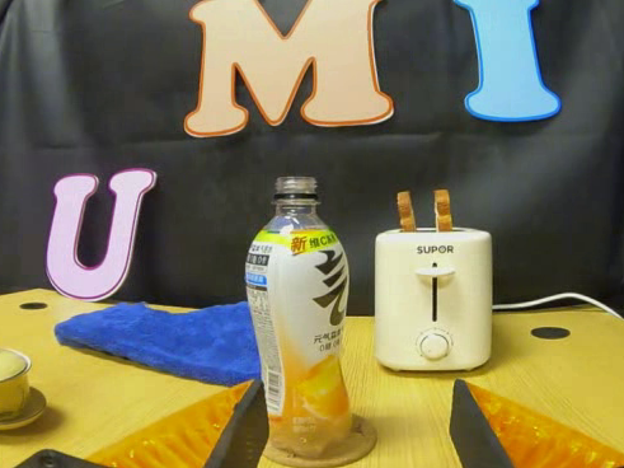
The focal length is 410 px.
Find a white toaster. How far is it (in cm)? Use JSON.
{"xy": [434, 296], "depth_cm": 45.1}
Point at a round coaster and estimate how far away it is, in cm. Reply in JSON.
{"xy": [356, 443], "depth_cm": 28.3}
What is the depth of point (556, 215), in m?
0.70
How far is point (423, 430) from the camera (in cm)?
32.3
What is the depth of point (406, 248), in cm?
46.1
